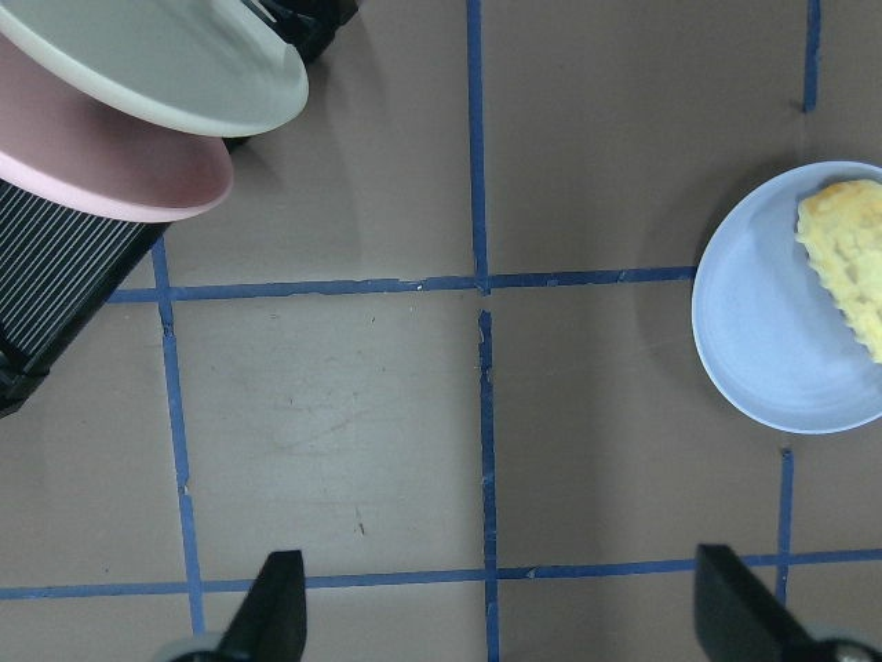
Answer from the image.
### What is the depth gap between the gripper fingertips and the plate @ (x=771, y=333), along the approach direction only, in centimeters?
approx. 33.6 centimeters

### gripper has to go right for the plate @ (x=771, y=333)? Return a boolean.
true

